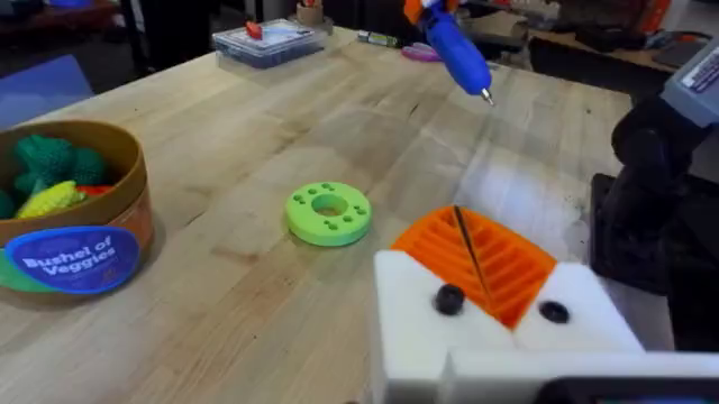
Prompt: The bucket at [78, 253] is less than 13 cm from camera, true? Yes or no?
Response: no

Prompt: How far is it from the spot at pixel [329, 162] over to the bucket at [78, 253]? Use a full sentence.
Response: The distance separating the spot at pixel [329, 162] and the bucket at [78, 253] is roughly 30.1 cm.

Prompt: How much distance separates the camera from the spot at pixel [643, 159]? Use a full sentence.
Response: From the lens, the spot at pixel [643, 159] is about 37.7 cm away.

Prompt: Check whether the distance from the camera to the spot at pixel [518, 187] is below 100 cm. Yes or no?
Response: yes

